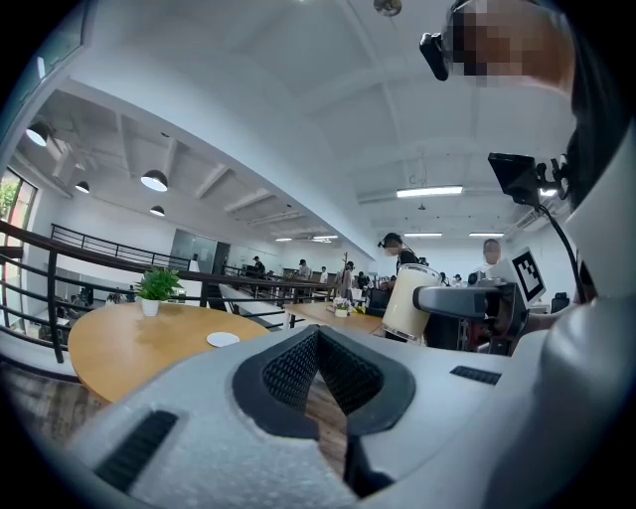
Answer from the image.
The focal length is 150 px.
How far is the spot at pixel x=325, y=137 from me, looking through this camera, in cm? Estimated at 245.0 cm.
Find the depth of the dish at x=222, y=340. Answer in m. 0.576 m.
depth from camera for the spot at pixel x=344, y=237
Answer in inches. Roughly 136.1 in.
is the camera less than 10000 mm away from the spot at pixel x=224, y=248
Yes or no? Yes.
